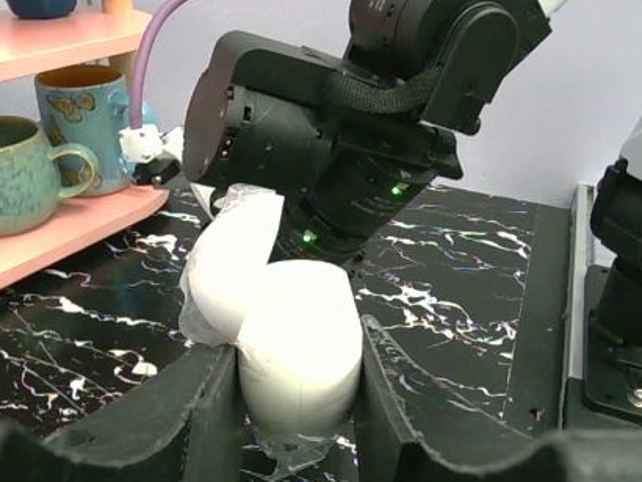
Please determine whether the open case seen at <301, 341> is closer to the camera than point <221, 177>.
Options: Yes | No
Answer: Yes
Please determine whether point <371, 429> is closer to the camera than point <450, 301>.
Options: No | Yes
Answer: Yes
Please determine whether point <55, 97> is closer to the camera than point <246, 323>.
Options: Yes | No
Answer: No
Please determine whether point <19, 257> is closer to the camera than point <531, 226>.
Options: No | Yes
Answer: Yes
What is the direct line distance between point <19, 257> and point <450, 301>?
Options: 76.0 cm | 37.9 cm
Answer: 37.9 cm
